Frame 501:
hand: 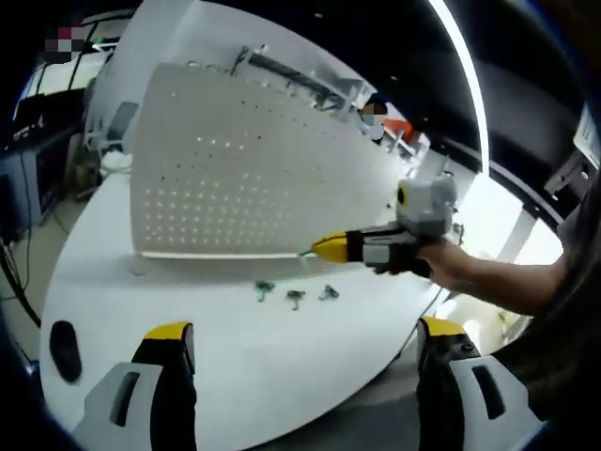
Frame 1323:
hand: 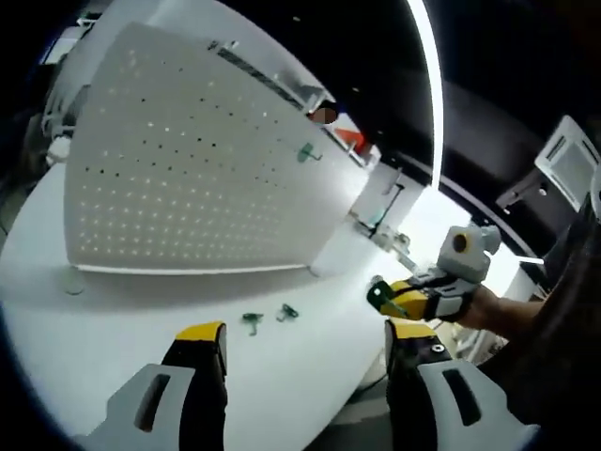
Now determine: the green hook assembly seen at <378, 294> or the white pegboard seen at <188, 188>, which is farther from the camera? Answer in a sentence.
The white pegboard, it's more distant.

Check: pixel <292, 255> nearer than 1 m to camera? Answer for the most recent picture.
yep

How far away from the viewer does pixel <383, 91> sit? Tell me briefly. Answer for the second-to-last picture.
Close to 2.824 m.

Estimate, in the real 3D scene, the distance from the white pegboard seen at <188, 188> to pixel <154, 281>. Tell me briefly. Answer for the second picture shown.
Approximately 0.185 m.

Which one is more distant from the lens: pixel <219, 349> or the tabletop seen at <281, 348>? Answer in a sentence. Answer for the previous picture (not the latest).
I think the tabletop seen at <281, 348>.

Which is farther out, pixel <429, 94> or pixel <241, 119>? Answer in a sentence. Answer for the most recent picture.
The farther one is pixel <429, 94>.

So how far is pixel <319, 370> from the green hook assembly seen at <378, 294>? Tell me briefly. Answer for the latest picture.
Roughly 0.262 m.

